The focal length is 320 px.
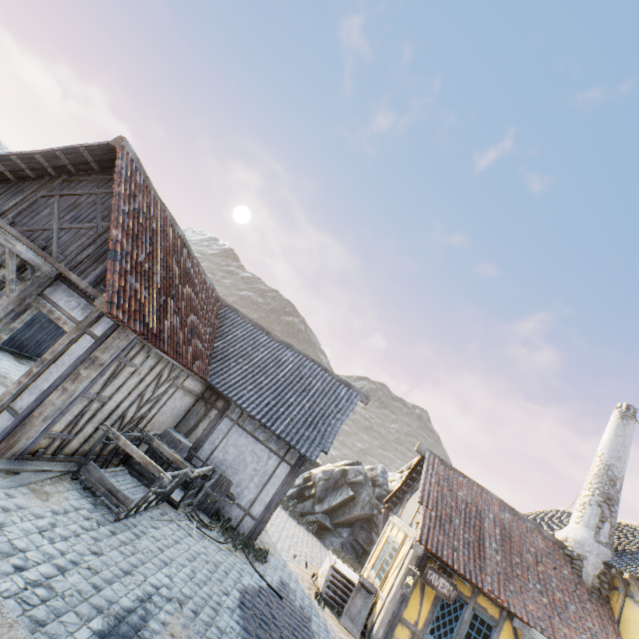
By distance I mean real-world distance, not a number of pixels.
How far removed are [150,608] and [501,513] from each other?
11696mm

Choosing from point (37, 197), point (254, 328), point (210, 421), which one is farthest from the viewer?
point (254, 328)

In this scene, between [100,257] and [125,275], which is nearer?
[125,275]

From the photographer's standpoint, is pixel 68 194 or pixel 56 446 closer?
pixel 56 446

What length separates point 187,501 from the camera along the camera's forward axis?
8938 millimetres

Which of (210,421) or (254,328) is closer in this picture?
(210,421)

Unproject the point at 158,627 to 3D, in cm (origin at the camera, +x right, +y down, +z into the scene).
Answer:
(-229, 438, 454)

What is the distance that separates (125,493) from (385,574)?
8717 mm

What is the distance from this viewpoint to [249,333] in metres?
13.2

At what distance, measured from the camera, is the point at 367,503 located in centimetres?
1780

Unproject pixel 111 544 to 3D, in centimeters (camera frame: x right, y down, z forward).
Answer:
(-355, 384, 545)

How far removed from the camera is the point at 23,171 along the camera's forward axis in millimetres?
7289

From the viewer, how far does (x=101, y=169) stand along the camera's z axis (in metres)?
7.58

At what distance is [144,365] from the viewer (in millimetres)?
7336

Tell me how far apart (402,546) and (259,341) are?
8729mm

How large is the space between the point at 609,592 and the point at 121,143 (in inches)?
759

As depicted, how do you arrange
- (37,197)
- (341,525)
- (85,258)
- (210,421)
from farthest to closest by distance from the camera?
1. (341,525)
2. (210,421)
3. (37,197)
4. (85,258)

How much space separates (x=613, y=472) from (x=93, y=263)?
59.7 ft

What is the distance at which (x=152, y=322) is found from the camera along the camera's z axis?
7008mm

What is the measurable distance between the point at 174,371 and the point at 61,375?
9.16 feet

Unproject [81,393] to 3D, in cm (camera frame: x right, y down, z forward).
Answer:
(-453, 142, 608)

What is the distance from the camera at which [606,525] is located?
1133 cm

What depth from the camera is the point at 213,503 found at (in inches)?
372
